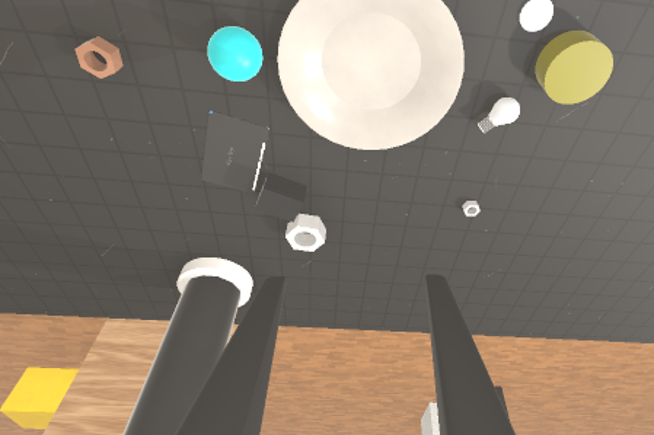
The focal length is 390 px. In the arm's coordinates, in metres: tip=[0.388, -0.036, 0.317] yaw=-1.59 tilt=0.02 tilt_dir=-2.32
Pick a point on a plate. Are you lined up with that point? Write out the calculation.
Plate: pixel (370, 58)
Spot straight below the gripper: (363, 44)
Error right in the picture: about 0.005 m
Error up in the picture: about -0.012 m
Picture right, in the arm's axes = (cos(yaw), sin(yaw)) = (cos(-1.59), sin(-1.59)) = (-0.019, -1.000)
Picture up, in the arm's axes = (-sin(yaw), cos(yaw)) = (1.000, -0.019)
Move = error right * picture right + error up * picture up = 0.005 * (-0.019, -1.000) + (-0.012) * (1.000, -0.019) = (-0.012, -0.005) m
New position = tip + move = (0.388, -0.036) + (-0.012, -0.005) = (0.376, -0.041) m
Distance to move = sqrt((-0.012)^2 + (-0.005)^2) = 0.013 m
Lined up (within 0.02 m)? 0.013 < 0.02, so yes
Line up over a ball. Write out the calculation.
Ball: pixel (235, 54)
Spot straight below the gripper: (363, 44)
Error right in the picture: about -0.092 m
Error up in the picture: about 0.006 m (measured parallel to the ground, though from here the point appears below the landing spot)
Picture right, in the arm's axes = (cos(yaw), sin(yaw)) = (cos(-1.59), sin(-1.59)) = (-0.019, -1.000)
Picture up, in the arm's axes = (-sin(yaw), cos(yaw)) = (1.000, -0.019)
Move = error right * picture right + error up * picture up = -0.092 * (-0.019, -1.000) + 0.006 * (1.000, -0.019) = (0.008, 0.092) m
New position = tip + move = (0.388, -0.036) + (0.008, 0.092) = (0.396, 0.056) m
Distance to move = sqrt(0.008^2 + 0.092^2) = 0.092 m
Lined up to begin with (within 0.02 m)? 0.092 >= 0.02, so no
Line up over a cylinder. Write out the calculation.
Cylinder: pixel (574, 67)
Spot straight below the gripper: (363, 44)
Error right in the picture: about 0.165 m
Error up in the picture: about -0.015 m
Picture right, in the arm's axes = (cos(yaw), sin(yaw)) = (cos(-1.59), sin(-1.59)) = (-0.019, -1.000)
Picture up, in the arm's axes = (-sin(yaw), cos(yaw)) = (1.000, -0.019)
Move = error right * picture right + error up * picture up = 0.165 * (-0.019, -1.000) + (-0.015) * (1.000, -0.019) = (-0.018, -0.165) m
New position = tip + move = (0.388, -0.036) + (-0.018, -0.165) = (0.370, -0.201) m
Distance to move = sqrt((-0.018)^2 + (-0.165)^2) = 0.166 m
Lined up to begin with (within 0.02 m)? 0.166 >= 0.02, so no
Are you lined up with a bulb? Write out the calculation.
Bulb: pixel (501, 114)
Spot straight below the gripper: (363, 44)
Error right in the picture: about 0.117 m
Error up in the picture: about -0.057 m
Picture right, in the arm's axes = (cos(yaw), sin(yaw)) = (cos(-1.59), sin(-1.59)) = (-0.019, -1.000)
Picture up, in the arm's axes = (-sin(yaw), cos(yaw)) = (1.000, -0.019)
Move = error right * picture right + error up * picture up = 0.117 * (-0.019, -1.000) + (-0.057) * (1.000, -0.019) = (-0.059, -0.116) m
New position = tip + move = (0.388, -0.036) + (-0.059, -0.116) = (0.329, -0.152) m
Distance to move = sqrt((-0.059)^2 + (-0.116)^2) = 0.130 m
Lined up (within 0.02 m)? 0.130 >= 0.02, so no
